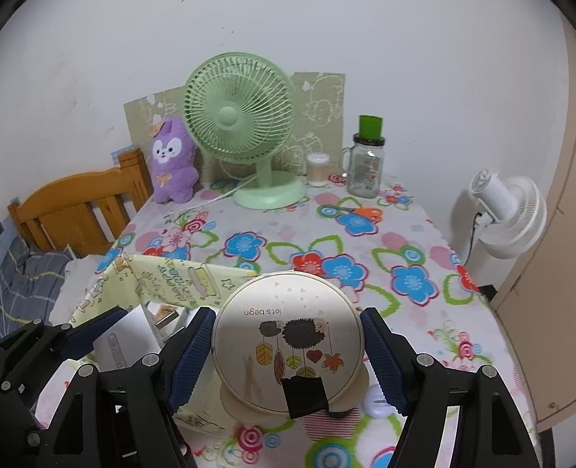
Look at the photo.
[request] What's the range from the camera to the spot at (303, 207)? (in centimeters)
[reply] Around 51.1 centimeters.
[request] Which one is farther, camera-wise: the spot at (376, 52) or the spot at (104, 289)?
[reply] The spot at (376, 52).
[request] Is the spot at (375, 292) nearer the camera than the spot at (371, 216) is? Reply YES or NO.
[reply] YES.
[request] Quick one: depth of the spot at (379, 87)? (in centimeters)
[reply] Around 50.8 centimeters.
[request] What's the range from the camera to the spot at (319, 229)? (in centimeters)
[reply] Around 44.8 centimeters.
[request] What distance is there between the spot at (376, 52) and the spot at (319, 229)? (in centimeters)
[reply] Around 48.1 centimeters.
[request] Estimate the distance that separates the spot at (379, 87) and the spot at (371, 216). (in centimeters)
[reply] Around 35.2 centimeters.
